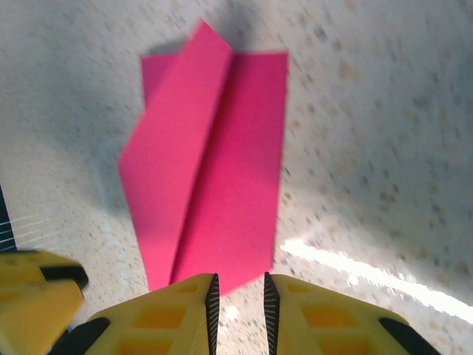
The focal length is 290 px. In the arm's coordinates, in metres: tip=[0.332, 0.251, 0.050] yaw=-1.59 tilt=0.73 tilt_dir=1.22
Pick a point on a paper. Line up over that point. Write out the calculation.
Paper: at (224, 238)
Where the gripper would land: (303, 243)
Gap right in the picture ≈ -0.043 m
Gap up in the picture ≈ -0.009 m
Picture right, in the arm's axes = (cos(yaw), sin(yaw)) = (cos(-1.59), sin(-1.59)) = (-0.019, -1.000)
Picture up, in the arm's axes = (-sin(yaw), cos(yaw)) = (1.000, -0.019)
Move = gap right · picture right + gap up · picture up = -0.043 · (-0.019, -1.000) + (-0.009) · (1.000, -0.019) = (-0.008, 0.043) m
Target = tip + move = (0.332, 0.251) + (-0.008, 0.043) = (0.324, 0.294) m
Distance to move = √((-0.008)² + 0.043²) = 0.044 m
Lined up to begin with (within 0.02 m)? 0.044 ≥ 0.02, so no
